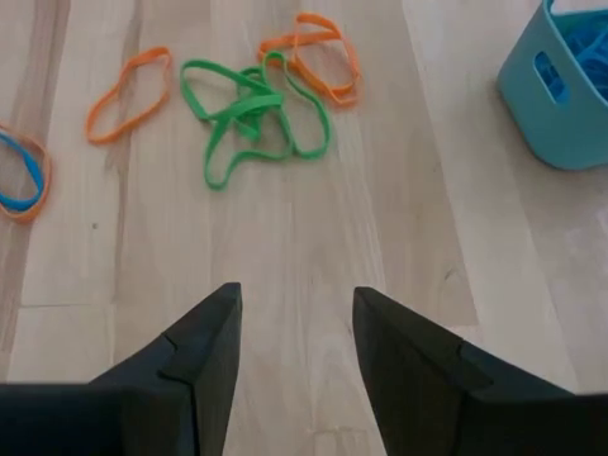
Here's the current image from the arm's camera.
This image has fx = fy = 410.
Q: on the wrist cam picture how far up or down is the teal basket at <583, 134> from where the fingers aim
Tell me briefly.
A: Around 2.6 centimeters up, I think.
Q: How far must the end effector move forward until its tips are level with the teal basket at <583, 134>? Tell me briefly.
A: 13.0 centimeters or so.
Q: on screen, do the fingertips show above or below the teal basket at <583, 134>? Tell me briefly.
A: The fingertips appear below the teal basket at <583, 134> in the 2D image.
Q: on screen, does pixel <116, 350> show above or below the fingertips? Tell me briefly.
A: Pixel <116, 350> appears below the fingertips in the image.
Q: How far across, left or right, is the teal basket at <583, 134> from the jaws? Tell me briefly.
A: Estimate: 16.4 centimeters to the right.
